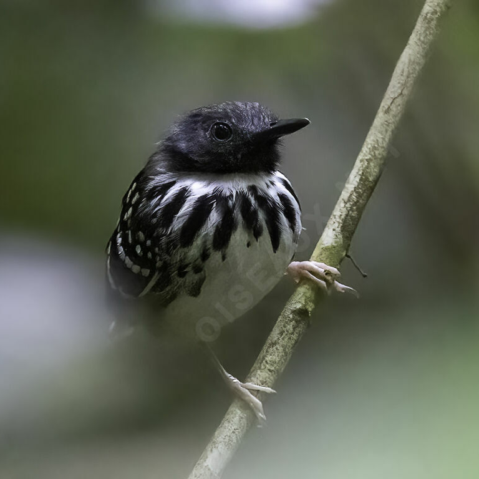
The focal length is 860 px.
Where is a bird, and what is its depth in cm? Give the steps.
Location: (211, 227)
Opposite edges: (183, 331), (242, 101)
Size in the image = sqrt((242 - 183)**2 + (331 - 101)**2) = 237 px
Actual size ~ 5.7 cm
Distance = focal length * actual size / size in the image = 860 * 5.7 / 237 = 20.7 cm
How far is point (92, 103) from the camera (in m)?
0.220
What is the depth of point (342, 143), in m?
0.205
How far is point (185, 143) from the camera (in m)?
0.205
